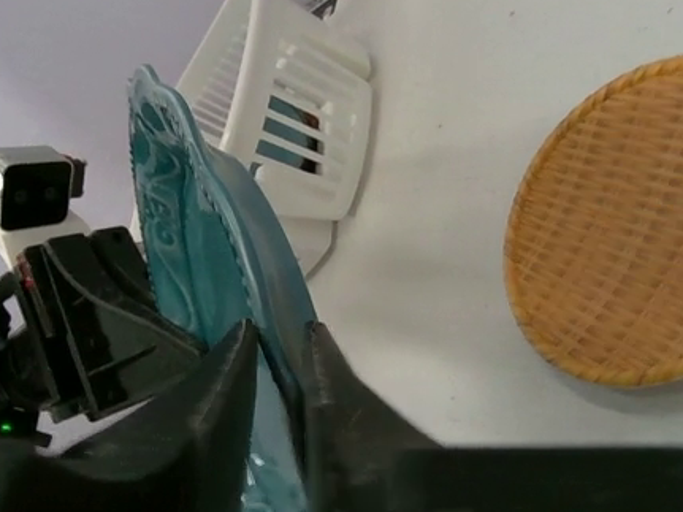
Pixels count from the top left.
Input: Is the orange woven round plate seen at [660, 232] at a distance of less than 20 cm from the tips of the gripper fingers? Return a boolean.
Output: False
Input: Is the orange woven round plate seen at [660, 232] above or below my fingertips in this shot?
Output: Above
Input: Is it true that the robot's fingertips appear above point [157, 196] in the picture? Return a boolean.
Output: False
